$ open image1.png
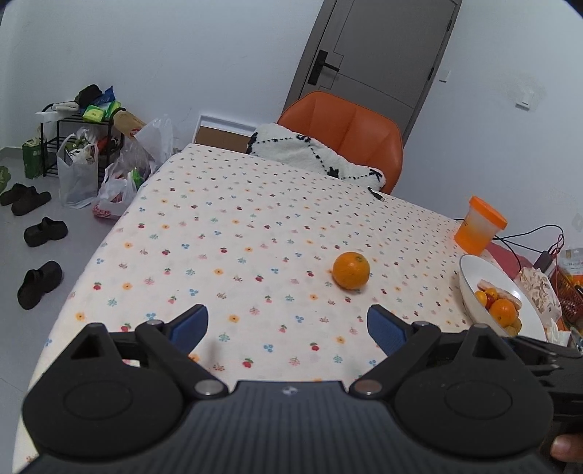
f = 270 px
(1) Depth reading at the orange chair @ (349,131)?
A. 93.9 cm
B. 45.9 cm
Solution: A
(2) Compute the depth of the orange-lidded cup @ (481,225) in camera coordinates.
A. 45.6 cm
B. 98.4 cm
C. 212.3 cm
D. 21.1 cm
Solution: A
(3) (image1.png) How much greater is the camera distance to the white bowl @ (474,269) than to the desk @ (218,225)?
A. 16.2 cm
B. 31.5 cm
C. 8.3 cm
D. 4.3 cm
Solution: C
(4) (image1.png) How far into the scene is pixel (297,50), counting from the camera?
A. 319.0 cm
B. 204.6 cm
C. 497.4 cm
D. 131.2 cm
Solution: D
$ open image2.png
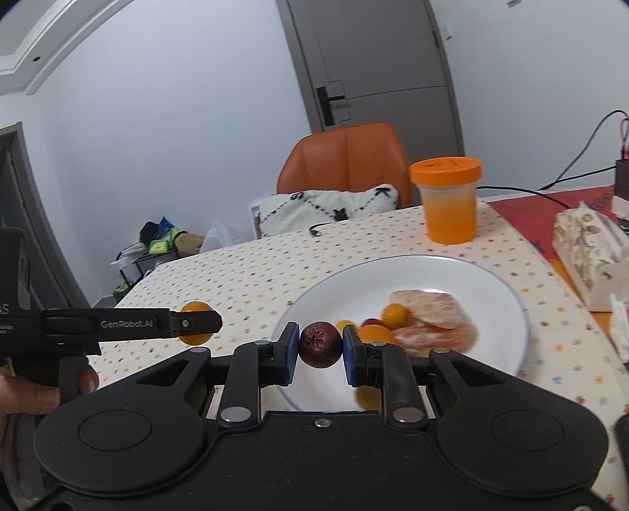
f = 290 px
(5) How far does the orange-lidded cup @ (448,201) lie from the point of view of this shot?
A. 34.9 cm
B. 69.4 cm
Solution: A
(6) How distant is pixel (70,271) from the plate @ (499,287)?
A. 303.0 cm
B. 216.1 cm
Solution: A
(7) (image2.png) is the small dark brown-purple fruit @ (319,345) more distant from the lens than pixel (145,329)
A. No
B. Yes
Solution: A
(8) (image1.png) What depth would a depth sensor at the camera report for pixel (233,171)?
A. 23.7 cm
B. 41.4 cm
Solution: B
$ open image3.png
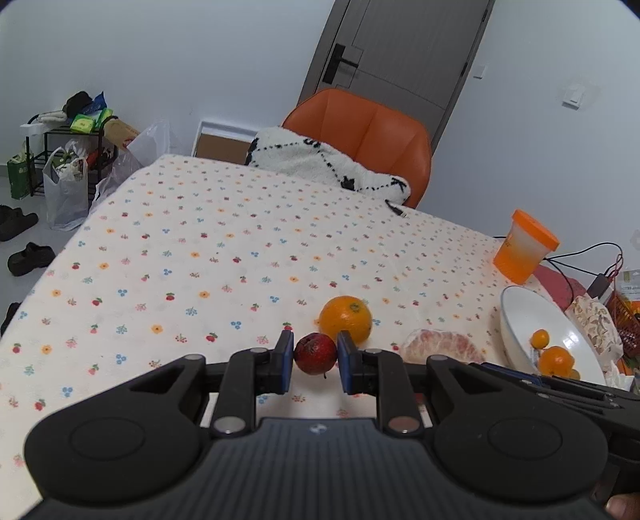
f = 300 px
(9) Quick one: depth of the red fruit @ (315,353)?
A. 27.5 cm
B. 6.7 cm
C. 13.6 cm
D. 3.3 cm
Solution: C
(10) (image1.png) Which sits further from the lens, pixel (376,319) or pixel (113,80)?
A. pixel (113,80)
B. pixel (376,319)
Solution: A
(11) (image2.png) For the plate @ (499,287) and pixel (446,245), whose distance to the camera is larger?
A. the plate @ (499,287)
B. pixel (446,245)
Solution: B
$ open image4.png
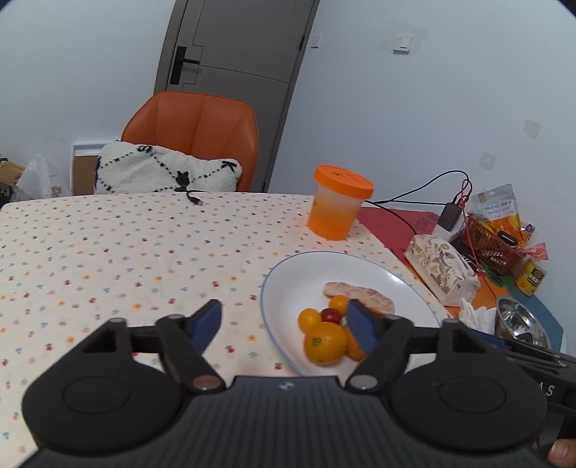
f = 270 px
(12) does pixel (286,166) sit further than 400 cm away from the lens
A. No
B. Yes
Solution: A
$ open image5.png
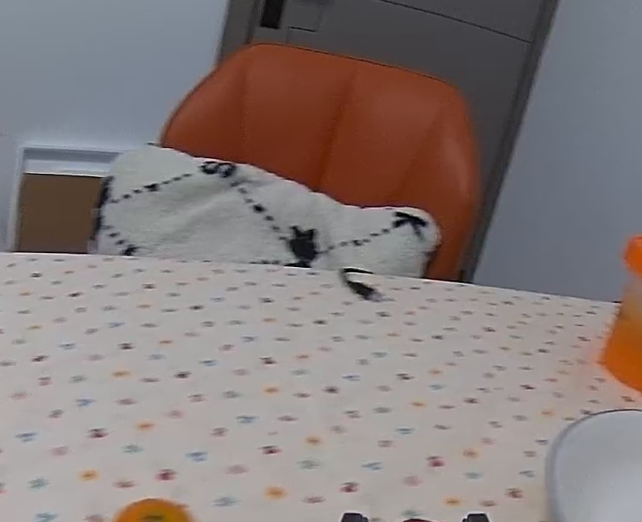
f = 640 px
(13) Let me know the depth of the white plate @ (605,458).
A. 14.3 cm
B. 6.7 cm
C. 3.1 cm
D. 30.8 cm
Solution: D
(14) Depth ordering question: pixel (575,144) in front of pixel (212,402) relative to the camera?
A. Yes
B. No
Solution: B
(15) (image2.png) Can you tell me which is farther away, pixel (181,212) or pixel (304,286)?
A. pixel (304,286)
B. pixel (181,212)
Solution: B
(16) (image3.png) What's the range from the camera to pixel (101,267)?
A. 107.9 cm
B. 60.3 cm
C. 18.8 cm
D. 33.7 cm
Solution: C
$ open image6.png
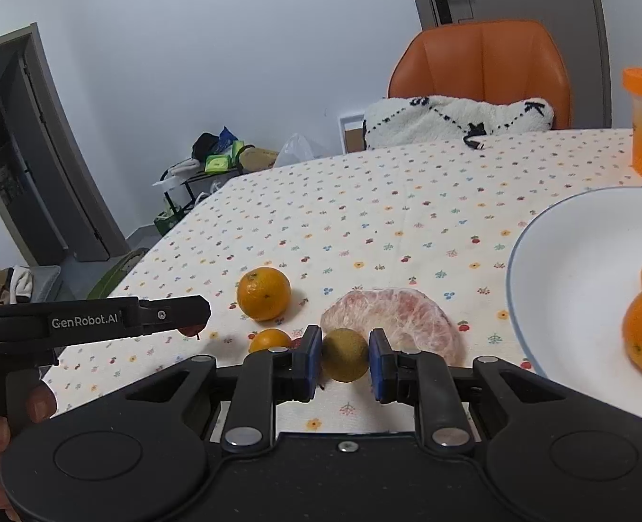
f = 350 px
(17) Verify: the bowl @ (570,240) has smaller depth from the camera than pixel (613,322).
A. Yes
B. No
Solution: B
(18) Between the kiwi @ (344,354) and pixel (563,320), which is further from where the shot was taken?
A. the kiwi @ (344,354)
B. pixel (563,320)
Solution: B
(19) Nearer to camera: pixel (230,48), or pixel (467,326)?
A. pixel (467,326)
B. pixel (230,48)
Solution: A
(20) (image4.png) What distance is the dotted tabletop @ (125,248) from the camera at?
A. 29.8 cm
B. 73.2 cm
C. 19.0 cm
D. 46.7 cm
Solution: A
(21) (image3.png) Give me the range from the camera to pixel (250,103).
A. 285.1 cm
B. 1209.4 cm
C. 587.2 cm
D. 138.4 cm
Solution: D
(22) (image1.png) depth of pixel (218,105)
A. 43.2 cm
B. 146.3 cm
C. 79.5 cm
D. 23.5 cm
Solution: B
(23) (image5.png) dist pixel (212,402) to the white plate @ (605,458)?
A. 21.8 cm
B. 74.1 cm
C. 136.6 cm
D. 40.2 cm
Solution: A
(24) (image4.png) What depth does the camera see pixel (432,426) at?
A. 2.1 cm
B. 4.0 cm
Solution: B
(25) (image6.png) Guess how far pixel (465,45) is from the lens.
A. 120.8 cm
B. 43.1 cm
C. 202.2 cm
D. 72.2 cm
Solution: D
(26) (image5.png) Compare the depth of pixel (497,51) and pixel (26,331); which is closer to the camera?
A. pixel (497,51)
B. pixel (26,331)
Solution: B
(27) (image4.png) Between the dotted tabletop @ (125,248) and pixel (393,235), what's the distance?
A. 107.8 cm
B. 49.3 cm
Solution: B
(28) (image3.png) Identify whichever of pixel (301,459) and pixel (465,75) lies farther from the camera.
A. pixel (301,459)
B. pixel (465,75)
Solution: B
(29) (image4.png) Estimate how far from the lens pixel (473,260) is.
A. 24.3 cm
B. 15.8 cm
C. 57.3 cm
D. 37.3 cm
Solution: C
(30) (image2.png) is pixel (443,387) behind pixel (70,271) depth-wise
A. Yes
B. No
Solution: B
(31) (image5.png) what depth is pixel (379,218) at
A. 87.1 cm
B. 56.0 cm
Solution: A
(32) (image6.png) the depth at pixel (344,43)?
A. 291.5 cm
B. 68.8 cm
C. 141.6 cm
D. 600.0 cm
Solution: C
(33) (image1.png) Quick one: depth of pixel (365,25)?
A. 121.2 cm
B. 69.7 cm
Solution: A
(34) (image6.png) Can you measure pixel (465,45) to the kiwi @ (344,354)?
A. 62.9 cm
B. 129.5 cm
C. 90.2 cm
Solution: C
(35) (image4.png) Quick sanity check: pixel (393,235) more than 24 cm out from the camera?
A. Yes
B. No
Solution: A
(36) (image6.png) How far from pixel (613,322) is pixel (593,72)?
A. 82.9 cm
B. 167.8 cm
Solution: B
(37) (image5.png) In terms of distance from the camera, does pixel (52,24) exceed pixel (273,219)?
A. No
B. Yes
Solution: B
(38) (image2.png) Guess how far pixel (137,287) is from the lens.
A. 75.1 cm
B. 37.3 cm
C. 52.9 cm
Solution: C
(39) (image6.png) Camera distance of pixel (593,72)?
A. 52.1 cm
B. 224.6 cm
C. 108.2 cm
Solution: C
